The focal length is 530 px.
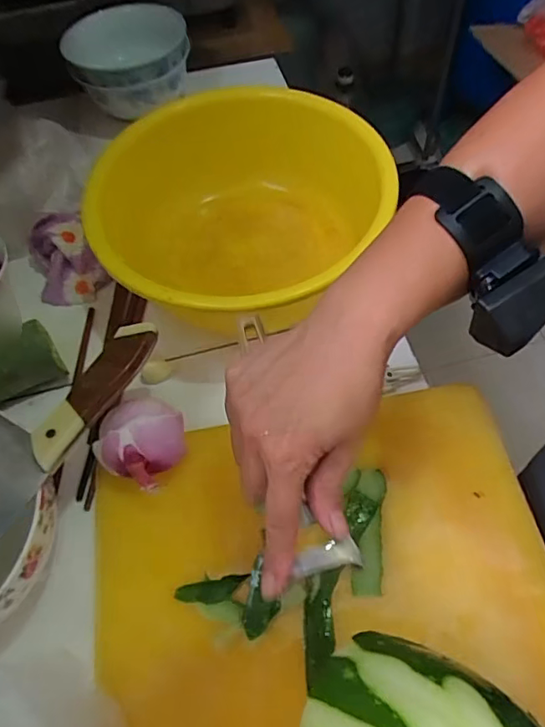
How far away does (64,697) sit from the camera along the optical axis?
341 mm

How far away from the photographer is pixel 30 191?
550 millimetres

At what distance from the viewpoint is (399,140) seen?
194.2cm

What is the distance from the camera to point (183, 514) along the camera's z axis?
423mm

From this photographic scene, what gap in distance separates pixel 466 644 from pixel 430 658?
0.108 m

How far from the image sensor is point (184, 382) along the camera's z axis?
492mm

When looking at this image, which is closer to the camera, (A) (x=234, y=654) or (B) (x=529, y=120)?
(B) (x=529, y=120)

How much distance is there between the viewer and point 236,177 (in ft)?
1.949

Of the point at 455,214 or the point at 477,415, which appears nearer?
the point at 455,214

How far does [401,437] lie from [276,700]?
0.667 feet

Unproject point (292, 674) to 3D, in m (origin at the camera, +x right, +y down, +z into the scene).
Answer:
(0.013, 0.207, 0.356)

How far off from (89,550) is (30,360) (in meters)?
0.168

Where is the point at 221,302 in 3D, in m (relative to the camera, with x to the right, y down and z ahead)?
(-0.040, -0.047, 0.409)

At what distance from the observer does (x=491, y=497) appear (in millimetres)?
404

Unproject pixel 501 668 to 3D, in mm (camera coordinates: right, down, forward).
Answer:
(149, 198, 347)

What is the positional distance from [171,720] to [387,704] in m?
0.164

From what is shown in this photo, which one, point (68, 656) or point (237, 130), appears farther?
point (237, 130)

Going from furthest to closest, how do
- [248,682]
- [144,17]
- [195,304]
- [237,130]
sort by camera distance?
[144,17], [237,130], [195,304], [248,682]

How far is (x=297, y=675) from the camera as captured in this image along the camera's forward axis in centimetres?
35.6

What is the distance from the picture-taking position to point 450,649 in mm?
356

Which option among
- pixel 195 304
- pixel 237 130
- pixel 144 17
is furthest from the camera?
pixel 144 17

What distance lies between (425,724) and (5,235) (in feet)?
1.827

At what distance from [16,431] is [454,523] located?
12.94 inches
